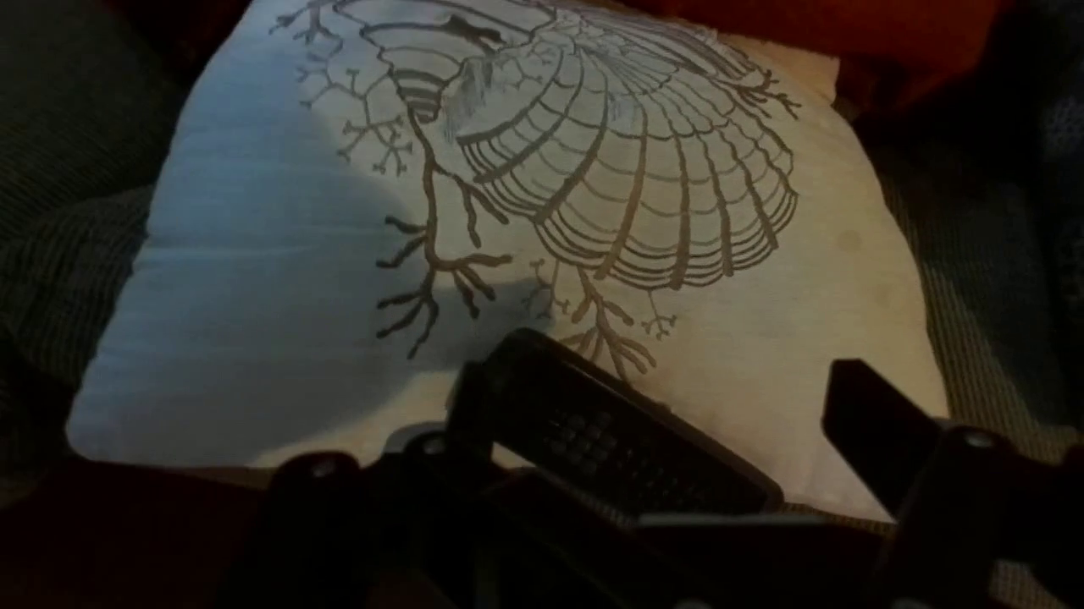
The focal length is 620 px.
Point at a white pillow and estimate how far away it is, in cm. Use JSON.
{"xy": [255, 254], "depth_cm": 26.4}
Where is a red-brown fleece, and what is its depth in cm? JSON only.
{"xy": [888, 35], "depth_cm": 42.8}
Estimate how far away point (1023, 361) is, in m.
0.469
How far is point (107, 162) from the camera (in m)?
0.417
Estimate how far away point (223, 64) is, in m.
0.305
